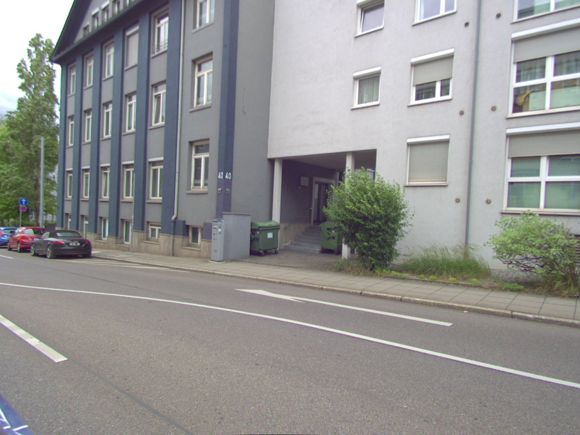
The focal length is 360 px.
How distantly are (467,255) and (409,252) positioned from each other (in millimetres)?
1828

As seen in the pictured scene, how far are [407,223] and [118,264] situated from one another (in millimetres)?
11723

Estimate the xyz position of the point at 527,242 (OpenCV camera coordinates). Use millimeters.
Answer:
(5427, 557, 8460)

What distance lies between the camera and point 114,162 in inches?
831

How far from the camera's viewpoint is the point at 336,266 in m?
11.5

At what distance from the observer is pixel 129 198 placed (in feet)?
67.8

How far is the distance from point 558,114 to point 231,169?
36.2 feet

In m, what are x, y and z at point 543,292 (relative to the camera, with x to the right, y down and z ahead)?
(5.53, 1.60, 8.09)

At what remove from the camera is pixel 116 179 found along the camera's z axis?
21.0 metres

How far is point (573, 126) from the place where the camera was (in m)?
9.94

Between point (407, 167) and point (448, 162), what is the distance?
1362mm

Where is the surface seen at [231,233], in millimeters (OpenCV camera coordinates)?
(-2400, 623, 14632)

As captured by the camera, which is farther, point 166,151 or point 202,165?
point 166,151

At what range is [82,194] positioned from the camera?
24.8 m

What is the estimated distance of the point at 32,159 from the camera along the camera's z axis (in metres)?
36.2

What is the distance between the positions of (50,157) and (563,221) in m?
40.3

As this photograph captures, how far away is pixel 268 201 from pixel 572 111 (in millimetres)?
11407

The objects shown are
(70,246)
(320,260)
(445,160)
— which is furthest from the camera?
(70,246)

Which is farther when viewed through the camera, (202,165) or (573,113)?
(202,165)

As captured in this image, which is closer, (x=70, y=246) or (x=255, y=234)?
(x=255, y=234)

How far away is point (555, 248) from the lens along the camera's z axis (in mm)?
8271

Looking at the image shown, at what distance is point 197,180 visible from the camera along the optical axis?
55.9 feet

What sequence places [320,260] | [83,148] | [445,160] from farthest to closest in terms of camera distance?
[83,148], [320,260], [445,160]
